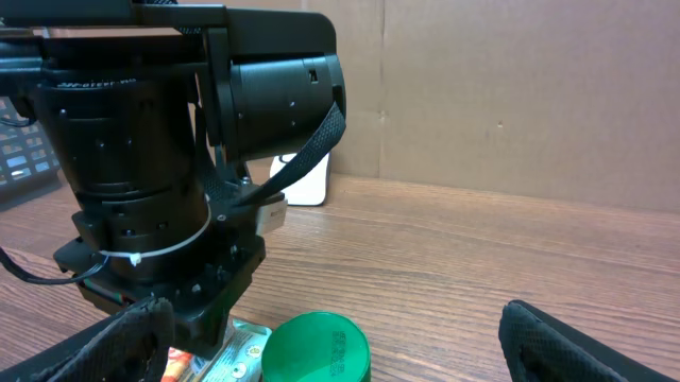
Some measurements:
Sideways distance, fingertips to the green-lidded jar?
left by 1.2 centimetres
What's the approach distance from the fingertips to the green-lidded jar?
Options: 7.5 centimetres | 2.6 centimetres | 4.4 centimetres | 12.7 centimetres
7.5 centimetres
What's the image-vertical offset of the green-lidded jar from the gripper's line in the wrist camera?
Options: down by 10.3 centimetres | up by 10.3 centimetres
down by 10.3 centimetres
